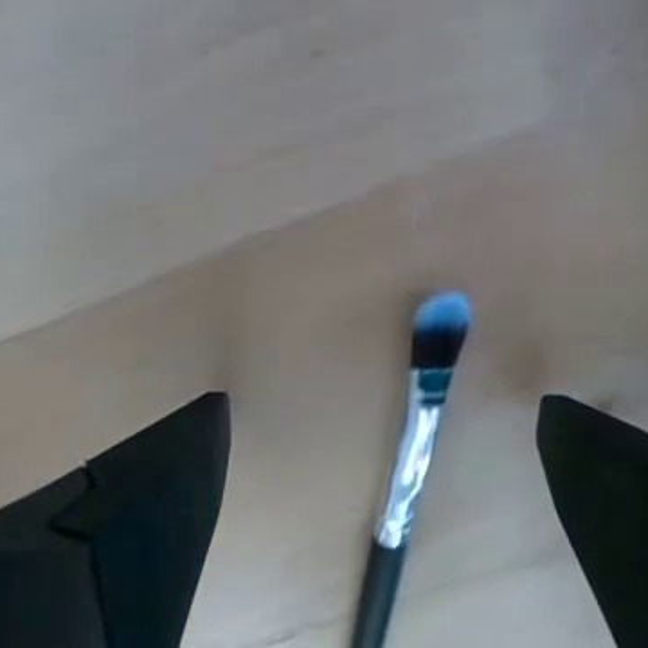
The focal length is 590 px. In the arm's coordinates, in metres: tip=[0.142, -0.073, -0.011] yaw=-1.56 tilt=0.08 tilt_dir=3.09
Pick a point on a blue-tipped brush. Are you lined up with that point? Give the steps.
Blue-tipped brush: pixel (413, 449)
Spot straight below the gripper: (389, 399)
Gap right in the picture ≈ 0.005 m
Gap up in the picture ≈ -0.011 m
Picture right, in the arm's axes = (cos(yaw), sin(yaw)) = (cos(-1.56), sin(-1.56)) = (0.011, -1.000)
Picture up, in the arm's axes = (-sin(yaw), cos(yaw)) = (1.000, 0.011)
Move = gap right × picture right + gap up × picture up = 0.005 × (0.011, -1.000) + (-0.011) × (1.000, 0.011) = (-0.011, -0.005) m
Goal = tip + move = (0.142, -0.073) + (-0.011, -0.005) = (0.131, -0.078) m
Distance to move = √((-0.011)² + (-0.005)²) = 0.012 m
Lined up (within 0.02 m)? 0.012 < 0.02, so yes
